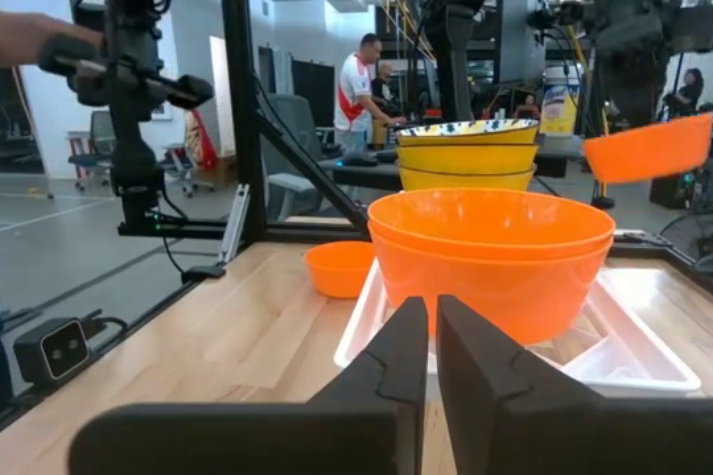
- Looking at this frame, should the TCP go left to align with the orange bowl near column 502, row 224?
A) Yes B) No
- B
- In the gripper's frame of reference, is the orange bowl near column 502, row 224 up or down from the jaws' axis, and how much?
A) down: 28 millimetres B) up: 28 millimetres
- A
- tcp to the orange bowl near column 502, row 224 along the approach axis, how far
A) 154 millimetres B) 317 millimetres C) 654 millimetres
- A
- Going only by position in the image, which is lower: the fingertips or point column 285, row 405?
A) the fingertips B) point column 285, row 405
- B
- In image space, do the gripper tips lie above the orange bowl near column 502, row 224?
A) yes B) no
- B
